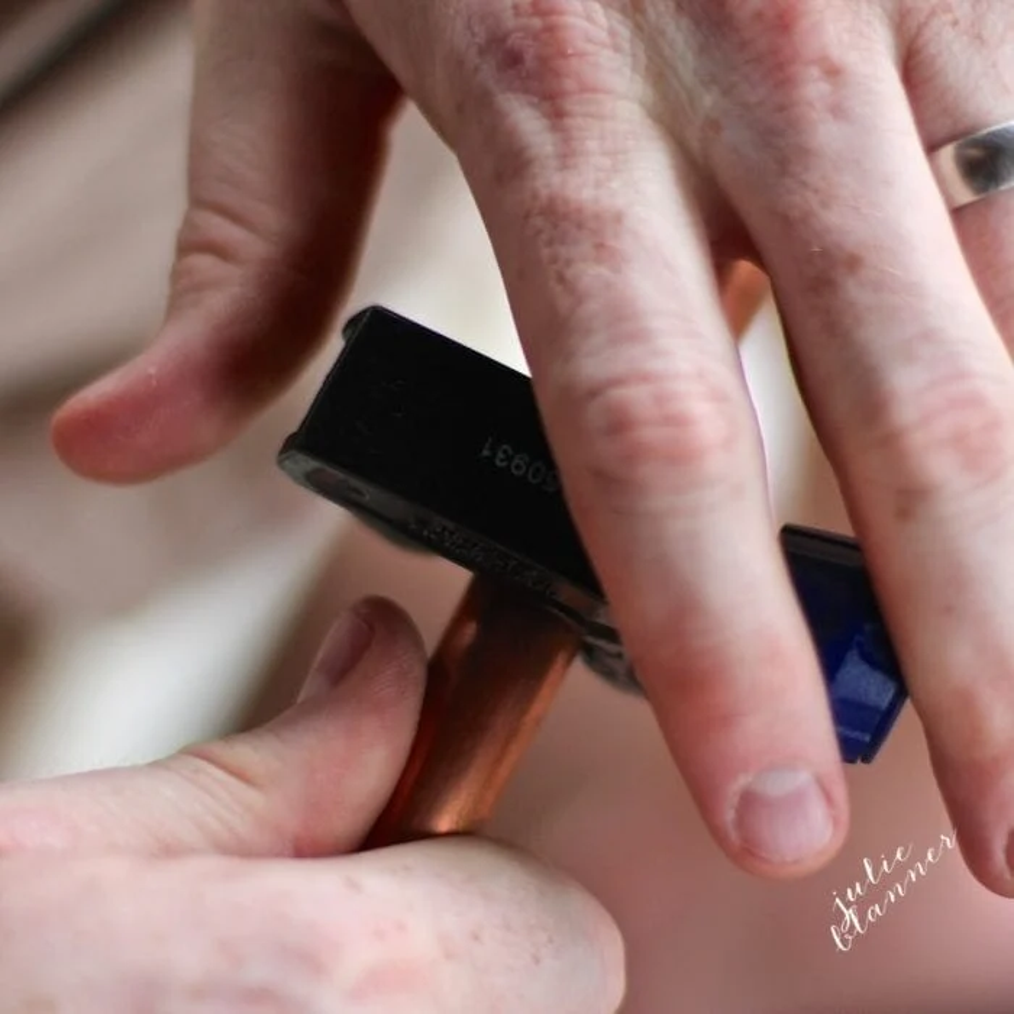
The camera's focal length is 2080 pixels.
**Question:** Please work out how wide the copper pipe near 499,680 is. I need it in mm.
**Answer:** roughly 15 mm

